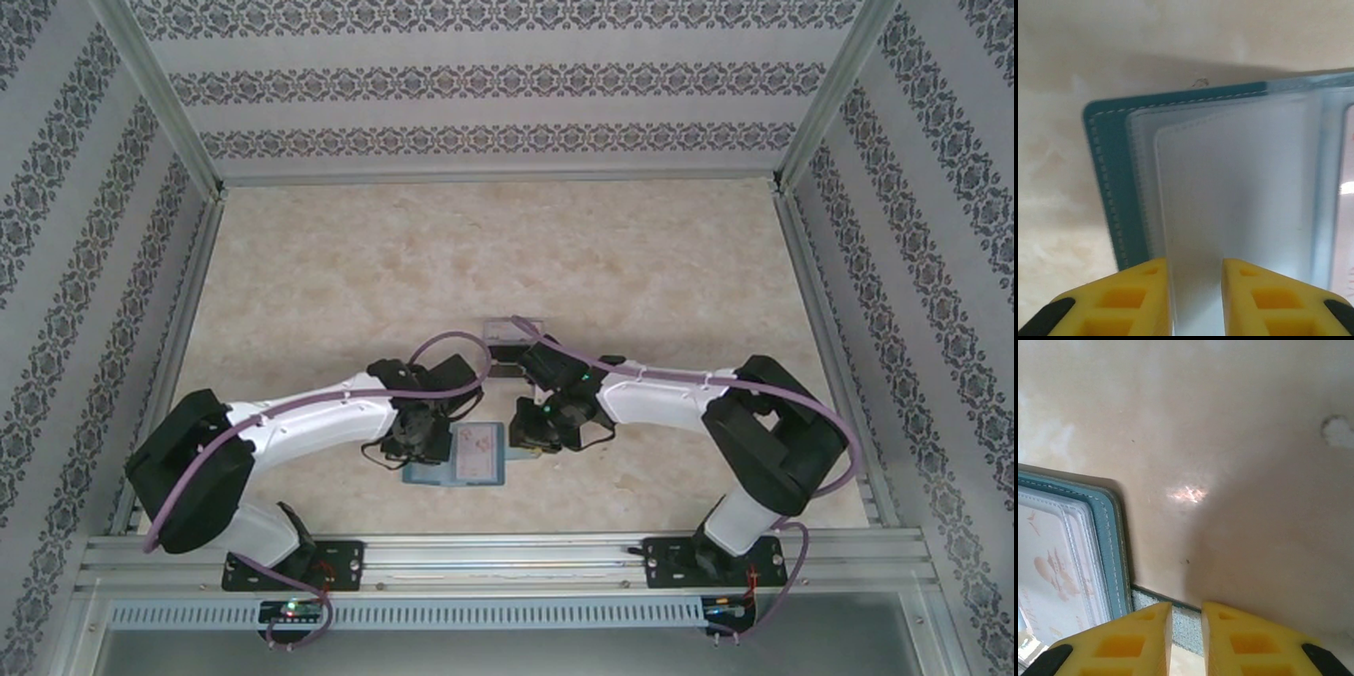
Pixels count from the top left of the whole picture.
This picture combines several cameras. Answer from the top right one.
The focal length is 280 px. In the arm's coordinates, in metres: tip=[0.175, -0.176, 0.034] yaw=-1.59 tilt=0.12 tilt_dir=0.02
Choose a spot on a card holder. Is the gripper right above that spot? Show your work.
Card holder: pixel (1110, 175)
Where the gripper would land: (1199, 255)
Error right in the picture ≈ -0.033 m
Error up in the picture ≈ 0.027 m
Picture right, in the arm's axes = (cos(yaw), sin(yaw)) = (cos(-1.59), sin(-1.59)) = (-0.019, -1.000)
Picture up, in the arm's axes = (-sin(yaw), cos(yaw)) = (1.000, -0.019)
Move = error right × picture right + error up × picture up = -0.033 × (-0.019, -1.000) + 0.027 × (1.000, -0.019) = (0.028, 0.032) m
Target = tip + move = (0.175, -0.176) + (0.028, 0.032) = (0.203, -0.144) m
Distance to move = √(0.028² + 0.032²) = 0.043 m
Lined up (within 0.02 m)? 0.043 ≥ 0.02, so no
